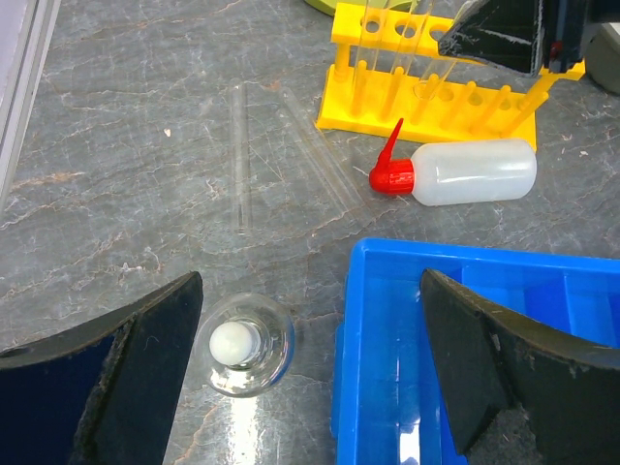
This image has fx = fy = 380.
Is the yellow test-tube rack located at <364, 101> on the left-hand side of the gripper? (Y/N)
N
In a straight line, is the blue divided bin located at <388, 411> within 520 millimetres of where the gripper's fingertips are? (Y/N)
Y
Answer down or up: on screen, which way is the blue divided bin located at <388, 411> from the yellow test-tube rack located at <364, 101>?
down
